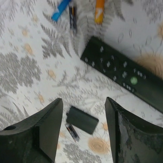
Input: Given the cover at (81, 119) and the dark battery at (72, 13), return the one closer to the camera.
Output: The dark battery
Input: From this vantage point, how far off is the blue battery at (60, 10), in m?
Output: 0.20 m
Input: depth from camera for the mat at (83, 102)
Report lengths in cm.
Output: 25 cm
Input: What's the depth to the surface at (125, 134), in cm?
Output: 8 cm
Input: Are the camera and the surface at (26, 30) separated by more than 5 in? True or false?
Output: True
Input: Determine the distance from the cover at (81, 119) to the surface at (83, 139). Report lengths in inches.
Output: 2 in
